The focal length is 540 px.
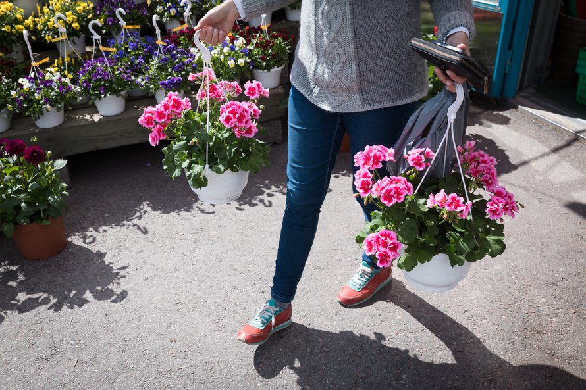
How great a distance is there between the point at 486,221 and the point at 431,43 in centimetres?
69

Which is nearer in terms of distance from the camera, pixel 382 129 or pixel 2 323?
pixel 382 129

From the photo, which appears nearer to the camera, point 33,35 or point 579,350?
point 579,350

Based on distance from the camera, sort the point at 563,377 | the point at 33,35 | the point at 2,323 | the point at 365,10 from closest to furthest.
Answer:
the point at 365,10 → the point at 563,377 → the point at 2,323 → the point at 33,35

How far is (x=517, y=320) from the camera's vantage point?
8.26 feet

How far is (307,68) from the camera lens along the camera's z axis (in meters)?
1.97

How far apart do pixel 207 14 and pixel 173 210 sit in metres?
1.78

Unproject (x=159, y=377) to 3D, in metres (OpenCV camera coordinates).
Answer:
(-0.58, 0.79, 2.31)

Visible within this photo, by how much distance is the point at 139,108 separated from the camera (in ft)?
12.8

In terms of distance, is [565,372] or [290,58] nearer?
[565,372]

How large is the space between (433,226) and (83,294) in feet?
6.19

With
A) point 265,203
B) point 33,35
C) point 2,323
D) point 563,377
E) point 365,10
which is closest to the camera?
point 365,10

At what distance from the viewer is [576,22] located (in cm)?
462

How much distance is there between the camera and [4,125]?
3605 mm

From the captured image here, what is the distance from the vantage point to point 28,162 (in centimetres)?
288

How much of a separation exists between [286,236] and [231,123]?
0.52 m

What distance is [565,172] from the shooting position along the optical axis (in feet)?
12.2

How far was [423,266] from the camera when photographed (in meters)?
1.93

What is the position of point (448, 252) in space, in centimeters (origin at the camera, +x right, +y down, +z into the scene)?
(53, 20, 185)

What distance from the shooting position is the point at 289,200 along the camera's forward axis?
2176mm

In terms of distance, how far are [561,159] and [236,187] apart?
8.69 ft

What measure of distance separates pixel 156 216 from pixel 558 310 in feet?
7.71

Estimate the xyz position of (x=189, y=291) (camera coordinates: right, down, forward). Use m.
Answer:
(-0.54, 0.50, 2.79)
